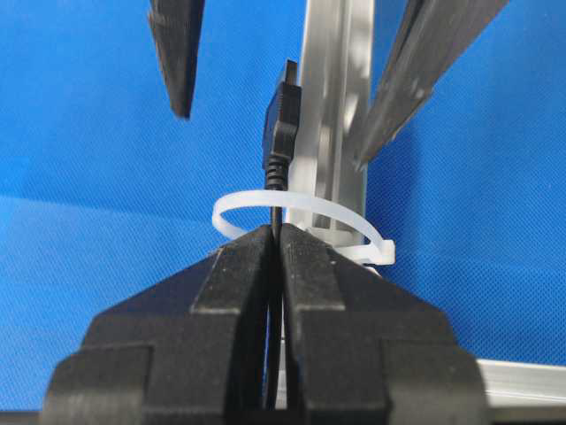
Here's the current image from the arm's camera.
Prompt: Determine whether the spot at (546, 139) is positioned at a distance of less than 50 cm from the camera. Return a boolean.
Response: true

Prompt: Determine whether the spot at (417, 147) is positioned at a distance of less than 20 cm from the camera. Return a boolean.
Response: false

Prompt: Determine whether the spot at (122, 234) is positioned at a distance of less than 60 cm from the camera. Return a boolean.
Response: true

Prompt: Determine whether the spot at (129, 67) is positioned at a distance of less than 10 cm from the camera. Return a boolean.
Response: false

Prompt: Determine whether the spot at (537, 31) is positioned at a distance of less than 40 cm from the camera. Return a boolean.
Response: true

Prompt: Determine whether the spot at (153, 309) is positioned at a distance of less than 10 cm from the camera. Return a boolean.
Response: true

